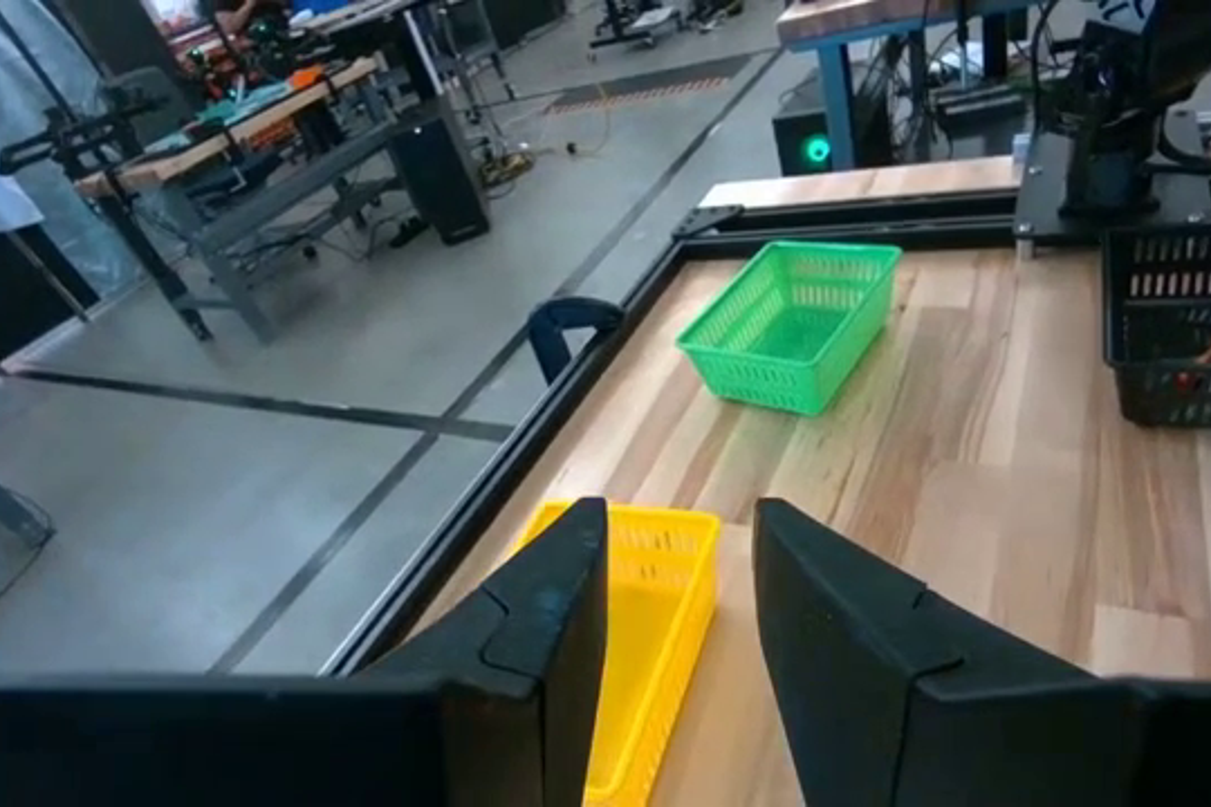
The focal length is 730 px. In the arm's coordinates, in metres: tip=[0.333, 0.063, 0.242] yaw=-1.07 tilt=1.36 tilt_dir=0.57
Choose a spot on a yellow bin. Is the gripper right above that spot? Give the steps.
Yellow bin: at (658, 539)
Going straight down, the gripper lands: below the picture
Offset right in the picture ≈ -0.051 m
Offset up in the picture ≈ 0.216 m
Picture right, in the arm's axes = (cos(yaw), sin(yaw)) = (cos(-1.07), sin(-1.07)) = (0.480, -0.877)
Picture up, in the arm's axes = (-sin(yaw), cos(yaw)) = (0.877, 0.480)
Move = offset right * picture right + offset up * picture up = -0.051 * (0.480, -0.877) + 0.216 * (0.877, 0.480) = (0.165, 0.148) m
Goal = tip + move = (0.333, 0.063) + (0.165, 0.148) = (0.498, 0.211) m
Length of the move = sqrt(0.165^2 + 0.148^2) = 0.222 m
Lined up (within 0.02 m)? 0.222 >= 0.02, so no
